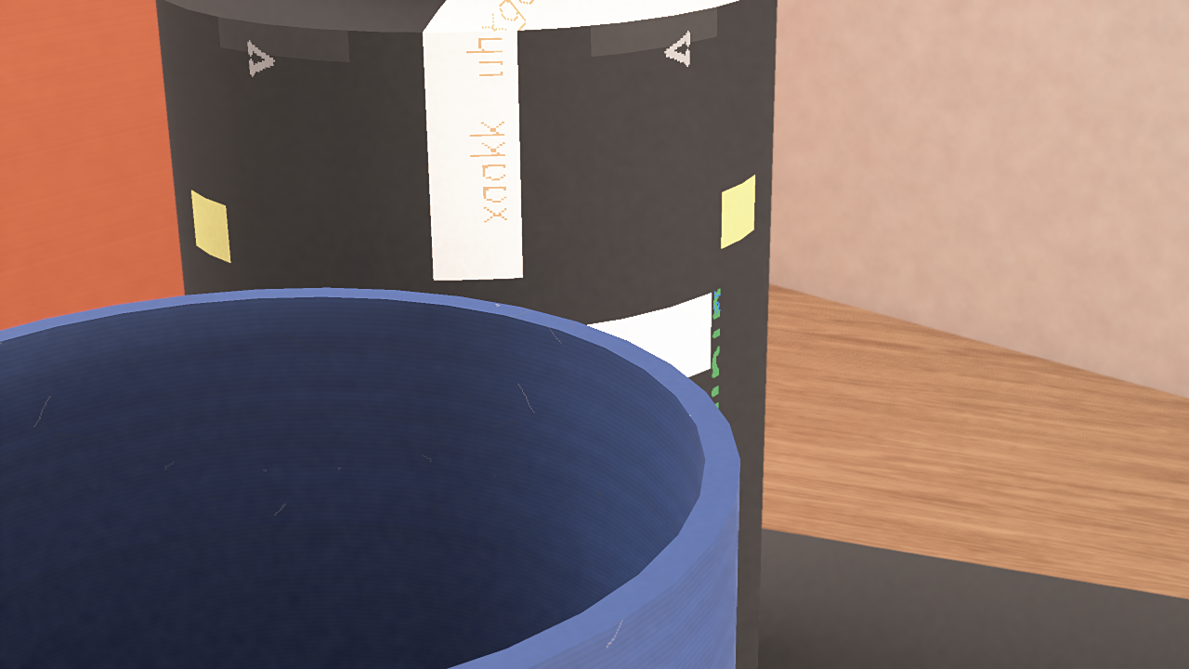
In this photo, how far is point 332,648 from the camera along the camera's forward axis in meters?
0.204

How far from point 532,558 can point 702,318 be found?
0.059 metres

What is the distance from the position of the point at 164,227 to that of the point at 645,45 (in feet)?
12.845

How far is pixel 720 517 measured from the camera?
13.9 centimetres

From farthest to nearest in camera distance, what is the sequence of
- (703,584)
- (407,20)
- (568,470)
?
(407,20) → (568,470) → (703,584)

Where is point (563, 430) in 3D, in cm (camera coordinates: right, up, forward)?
(-0.3, -1.0, 18.2)

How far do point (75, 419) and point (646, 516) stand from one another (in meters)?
0.062

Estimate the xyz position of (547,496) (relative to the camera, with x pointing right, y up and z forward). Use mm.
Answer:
(-5, -17, 187)

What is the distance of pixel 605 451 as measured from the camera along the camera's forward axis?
17.8 centimetres

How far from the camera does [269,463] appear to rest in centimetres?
19.5

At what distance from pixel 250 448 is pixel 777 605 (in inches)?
6.38

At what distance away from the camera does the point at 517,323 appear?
0.597 ft

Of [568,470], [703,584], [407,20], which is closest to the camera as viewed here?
[703,584]

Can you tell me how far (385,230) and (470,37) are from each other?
0.027m

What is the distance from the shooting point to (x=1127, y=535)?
10.589ft

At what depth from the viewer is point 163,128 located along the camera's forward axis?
3931 millimetres

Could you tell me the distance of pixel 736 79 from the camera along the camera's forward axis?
0.762 feet

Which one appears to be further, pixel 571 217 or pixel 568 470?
pixel 571 217

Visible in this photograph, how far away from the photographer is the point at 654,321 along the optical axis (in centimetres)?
23.2

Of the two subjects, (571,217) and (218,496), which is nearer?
(218,496)

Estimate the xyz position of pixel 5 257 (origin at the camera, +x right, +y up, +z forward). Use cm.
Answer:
(-126.2, 16.4, 371.4)

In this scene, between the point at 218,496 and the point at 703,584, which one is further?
the point at 218,496

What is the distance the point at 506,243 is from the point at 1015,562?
119.86 inches
